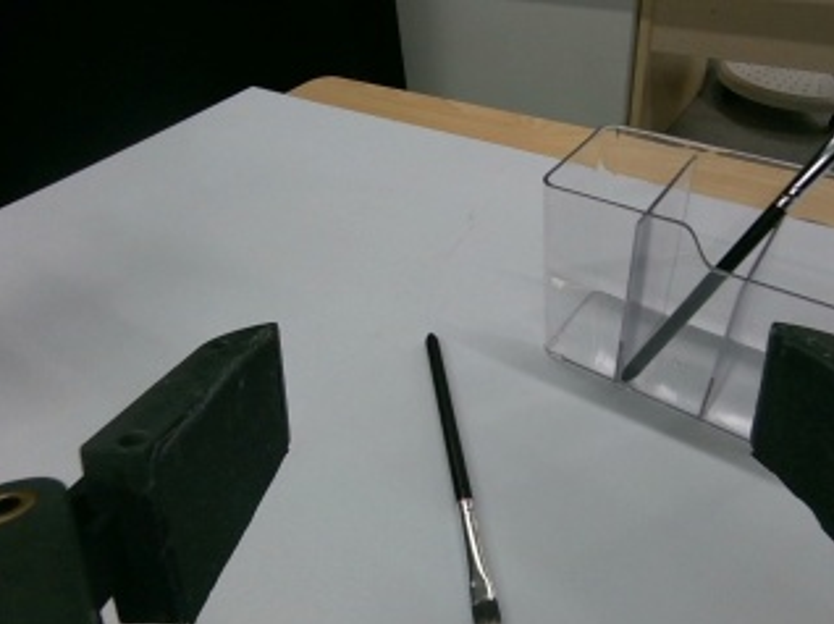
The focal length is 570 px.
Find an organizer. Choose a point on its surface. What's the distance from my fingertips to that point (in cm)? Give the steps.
Where the fingertips would meet: pixel (513, 347), depth ≈ 11.2 cm
Organizer: pixel (617, 224), depth ≈ 21.8 cm
Ahead = object depth − fingertip depth = 21.8 − 11.2 = 10.6 cm
Right of the fingertips ≈ 4.8 cm
Down from the fingertips ≈ -4.1 cm
Total distance = √(ahead² + right² + down²) = √(10.6² + 4.8² + (-4.1)²) = 12.3 cm
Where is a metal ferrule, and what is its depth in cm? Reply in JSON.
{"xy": [483, 593], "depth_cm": 21.0}
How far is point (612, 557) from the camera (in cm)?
21.8
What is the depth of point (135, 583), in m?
0.063
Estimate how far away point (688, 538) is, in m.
0.220
